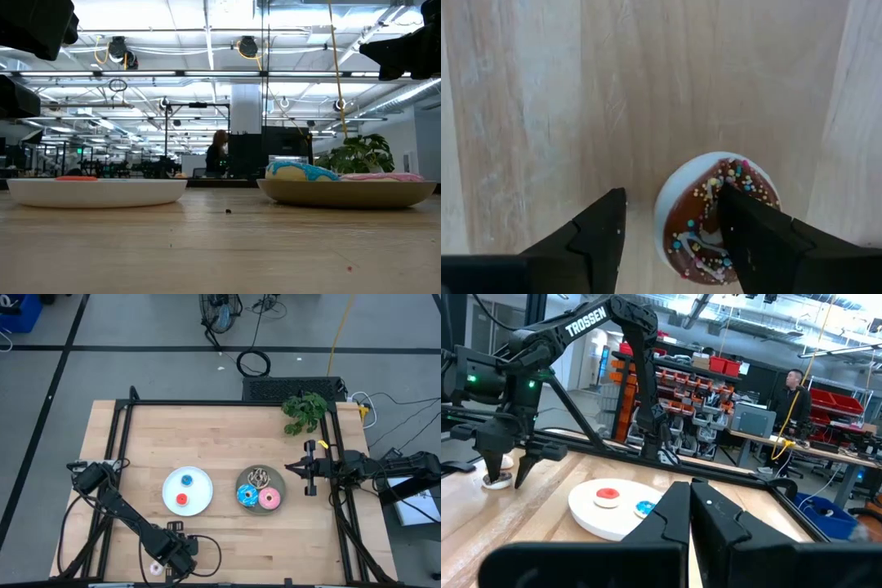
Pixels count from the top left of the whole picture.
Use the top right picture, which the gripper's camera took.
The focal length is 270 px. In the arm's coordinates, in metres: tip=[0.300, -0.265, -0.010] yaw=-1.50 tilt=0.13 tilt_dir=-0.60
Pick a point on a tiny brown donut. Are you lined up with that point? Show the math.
Tiny brown donut: at (709, 223)
Where the gripper would land: (669, 193)
Gap right in the image ≈ 0.012 m
Gap up in the image ≈ -0.005 m
Image right, in the arm's axes = (cos(yaw), sin(yaw)) = (cos(-1.50), sin(-1.50)) = (0.071, -0.997)
Image up, in the arm's axes = (-sin(yaw), cos(yaw)) = (0.997, 0.071)
Move = gap right * image right + gap up * image up = 0.012 * (0.071, -0.997) + (-0.005) * (0.997, 0.071) = (-0.004, -0.012) m
Goal = tip + move = (0.300, -0.265) + (-0.004, -0.012) = (0.296, -0.277) m
Distance to move = sqrt((-0.004)^2 + (-0.012)^2) = 0.013 m
Lined up (within 0.02 m)? 0.013 < 0.02, so yes
